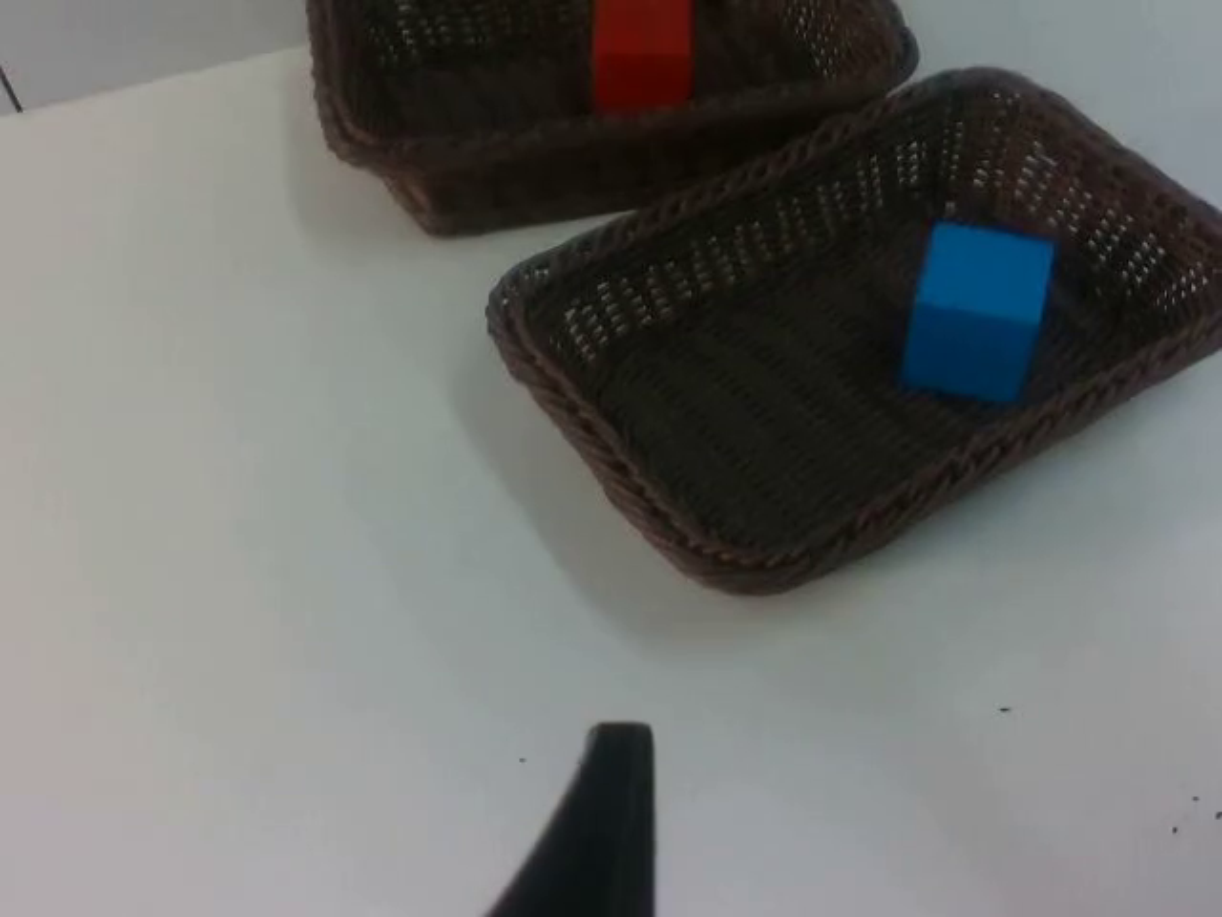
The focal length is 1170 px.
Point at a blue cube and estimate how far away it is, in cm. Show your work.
Pixel: (974, 325)
Opposite edges: (960, 394), (993, 231)
Apparent span = √((993 − 960)² + (394 − 231)²) = 166 px
Actual span ≈ 6.9 cm
Depth = focal length × actual span ÷ apparent span = 1170 × 6.9 ÷ 166 = 48.6 cm
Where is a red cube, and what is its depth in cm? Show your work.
Pixel: (642, 37)
Opposite edges: (594, 56), (692, 56)
Apparent span = 692 − 594 = 98 px
Actual span ≈ 4.8 cm
Depth = focal length × actual span ÷ apparent span = 1170 × 4.8 ÷ 98 = 57.3 cm
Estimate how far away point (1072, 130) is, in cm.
54.0
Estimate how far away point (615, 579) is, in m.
0.472
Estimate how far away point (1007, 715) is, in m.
0.429
